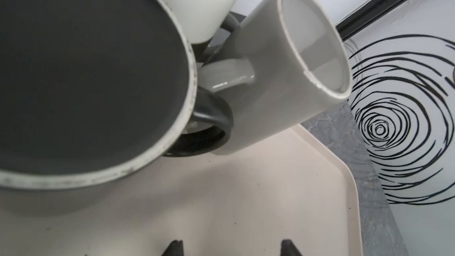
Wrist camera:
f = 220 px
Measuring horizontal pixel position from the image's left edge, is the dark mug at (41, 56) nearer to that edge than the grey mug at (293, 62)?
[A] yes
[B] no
[A] yes

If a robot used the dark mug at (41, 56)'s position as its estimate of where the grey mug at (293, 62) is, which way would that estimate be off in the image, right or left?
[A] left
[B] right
[A] left

